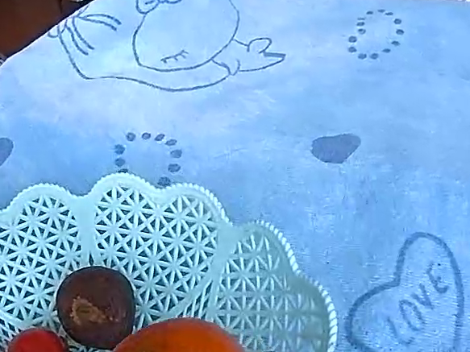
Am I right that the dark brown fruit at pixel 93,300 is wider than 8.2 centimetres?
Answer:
No
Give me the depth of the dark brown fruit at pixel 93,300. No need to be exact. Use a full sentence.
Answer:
The distance between the lens and the dark brown fruit at pixel 93,300 is 0.22 metres.
